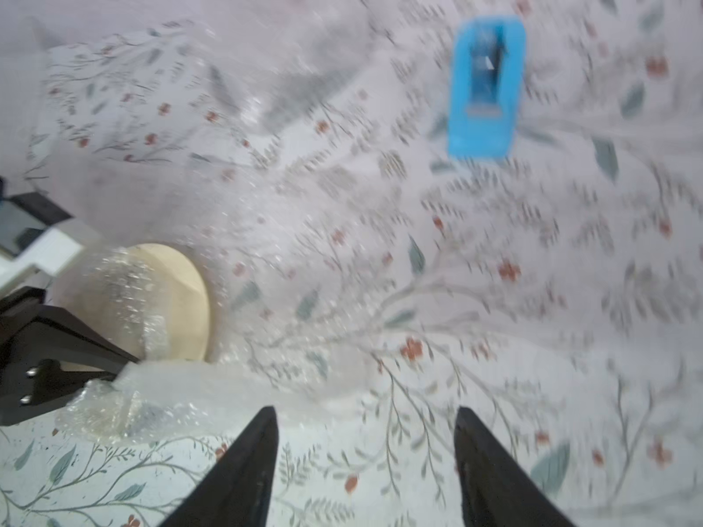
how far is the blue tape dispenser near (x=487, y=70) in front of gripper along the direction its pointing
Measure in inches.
I'd say 7.9 inches.
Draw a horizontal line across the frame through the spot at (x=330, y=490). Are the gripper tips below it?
No.
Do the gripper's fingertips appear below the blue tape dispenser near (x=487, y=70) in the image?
Yes.
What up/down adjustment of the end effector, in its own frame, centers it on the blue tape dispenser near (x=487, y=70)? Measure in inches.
It's 4.2 inches up in the gripper's frame.
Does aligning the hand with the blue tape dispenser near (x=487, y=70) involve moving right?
yes
